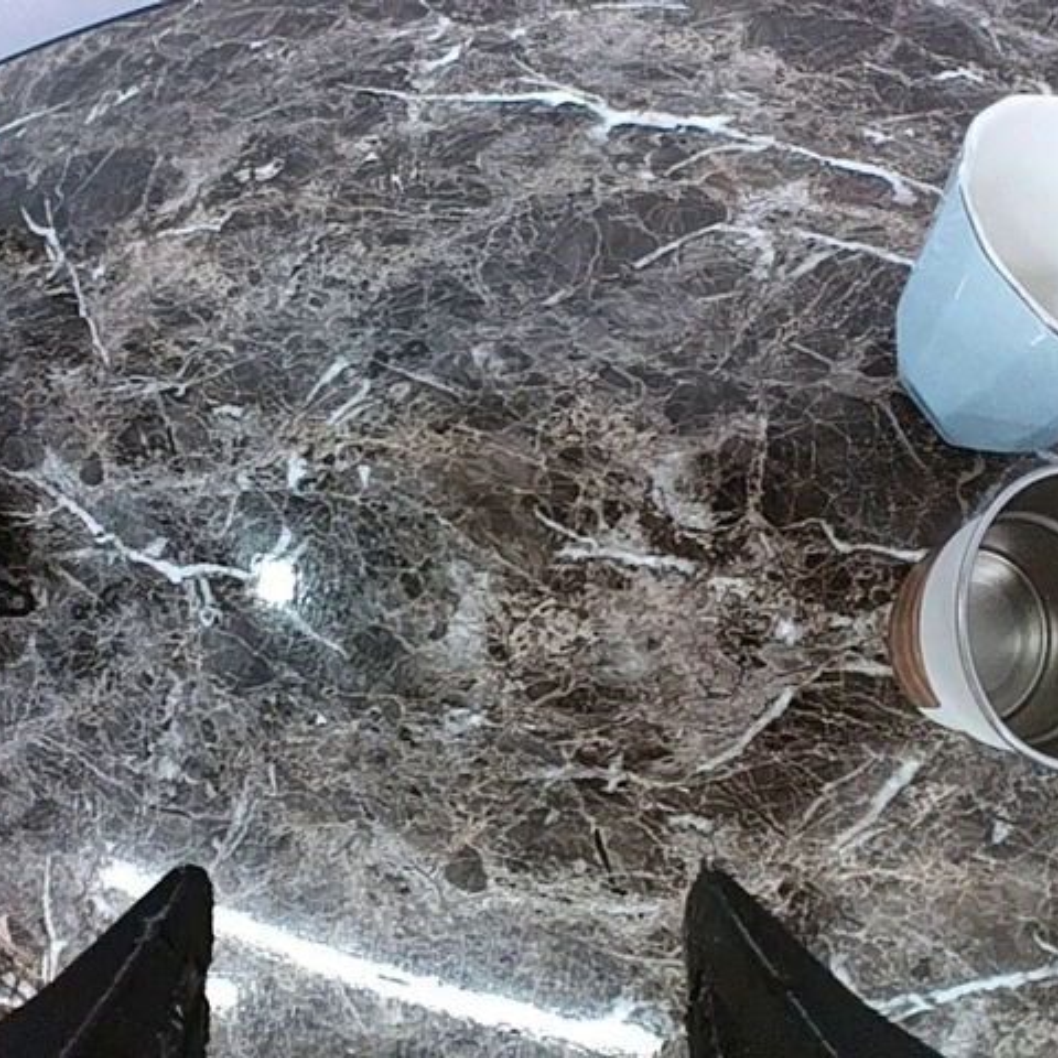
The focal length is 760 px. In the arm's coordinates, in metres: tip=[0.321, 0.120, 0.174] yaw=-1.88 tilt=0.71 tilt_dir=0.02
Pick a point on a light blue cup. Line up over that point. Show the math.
Light blue cup: at (1043, 276)
Where the gripper would land: (581, 782)
Offset right in the image: about 0.179 m
Offset up in the image: about 0.158 m
Image right, in the arm's axes = (cos(yaw), sin(yaw)) = (cos(-1.88), sin(-1.88)) = (-0.304, -0.953)
Image up, in the arm's axes = (-sin(yaw), cos(yaw)) = (0.953, -0.304)
Move = offset right * image right + offset up * image up = 0.179 * (-0.304, -0.953) + 0.158 * (0.953, -0.304) = (0.096, -0.219) m
Goal = tip + move = (0.321, 0.120) + (0.096, -0.219) = (0.417, -0.099) m
Distance to move = sqrt(0.096^2 + (-0.219)^2) = 0.239 m
Already lined up (within 0.02 m)? 0.239 >= 0.02, so no
